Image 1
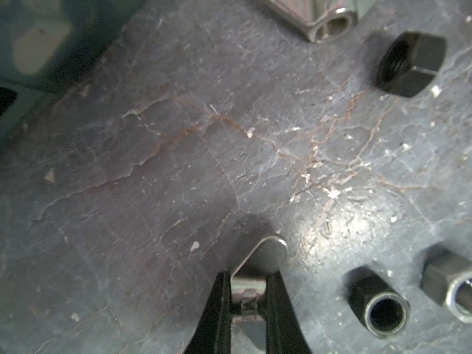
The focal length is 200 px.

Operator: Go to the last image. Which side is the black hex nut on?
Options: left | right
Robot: right
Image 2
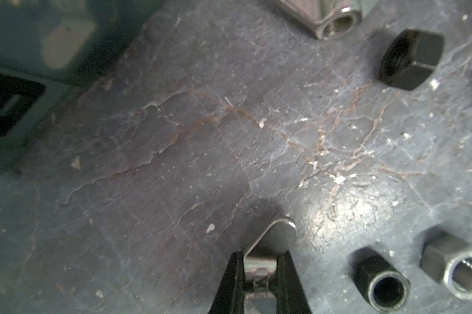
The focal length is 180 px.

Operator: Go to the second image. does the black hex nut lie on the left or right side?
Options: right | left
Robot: right
